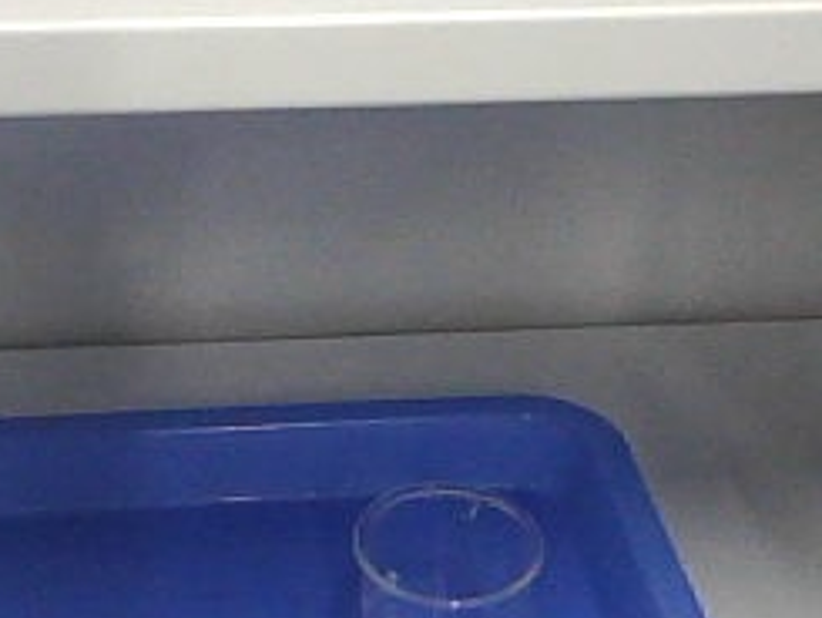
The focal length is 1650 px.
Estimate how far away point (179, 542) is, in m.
0.62
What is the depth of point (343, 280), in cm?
76.5
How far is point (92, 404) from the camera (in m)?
0.71
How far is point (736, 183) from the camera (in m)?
0.75
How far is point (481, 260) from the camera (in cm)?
76.3
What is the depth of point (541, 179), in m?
0.74
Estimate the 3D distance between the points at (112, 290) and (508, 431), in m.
0.21
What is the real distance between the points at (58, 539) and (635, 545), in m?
0.21
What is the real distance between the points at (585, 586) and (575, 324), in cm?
20.0
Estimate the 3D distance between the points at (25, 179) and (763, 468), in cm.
33.7
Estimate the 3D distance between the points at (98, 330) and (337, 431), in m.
0.17
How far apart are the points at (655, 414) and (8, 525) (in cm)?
27.3
